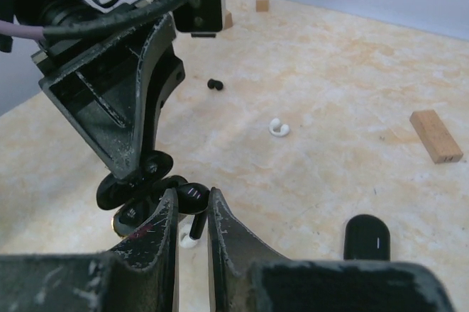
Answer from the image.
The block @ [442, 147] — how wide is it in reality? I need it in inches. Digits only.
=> 1.3
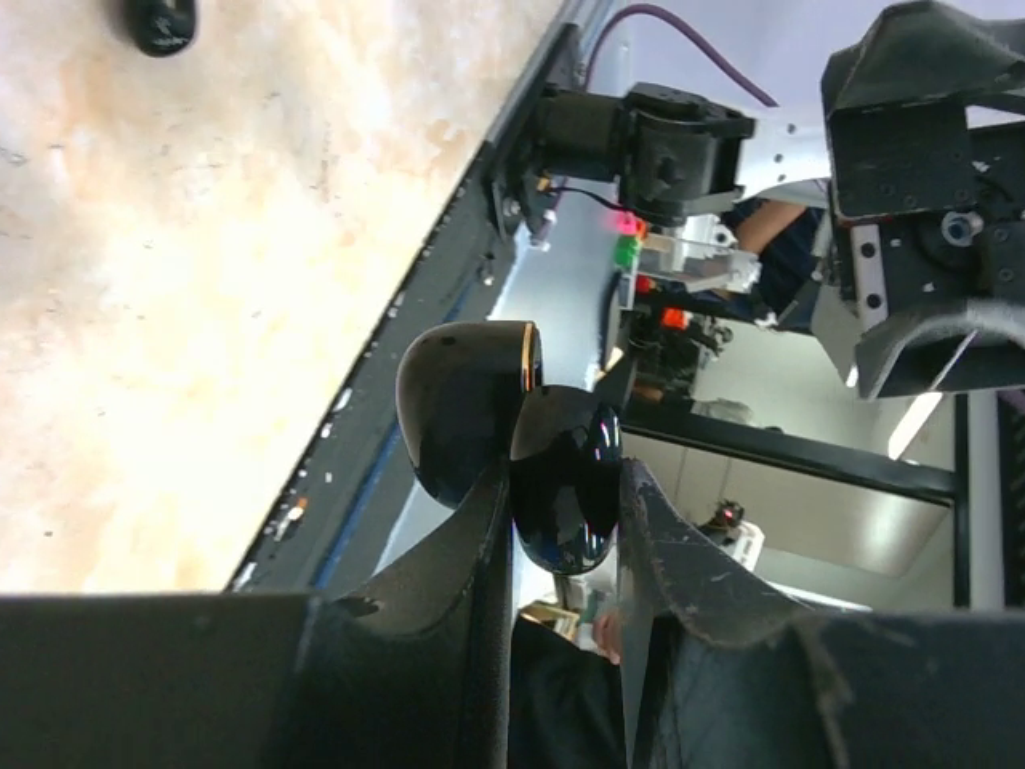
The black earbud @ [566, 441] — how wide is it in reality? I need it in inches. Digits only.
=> 0.8
